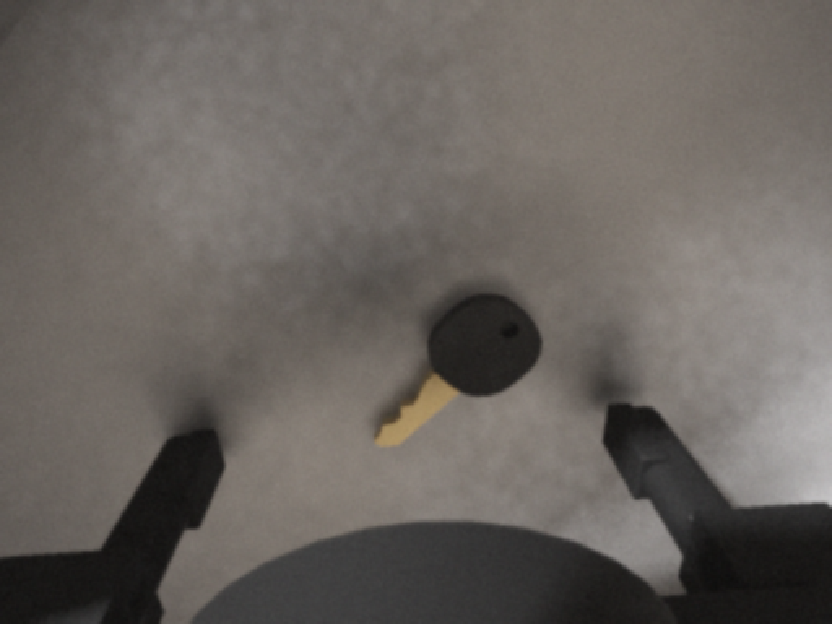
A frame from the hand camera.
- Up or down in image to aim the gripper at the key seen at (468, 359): up
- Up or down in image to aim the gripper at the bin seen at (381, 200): up
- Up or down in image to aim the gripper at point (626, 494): down
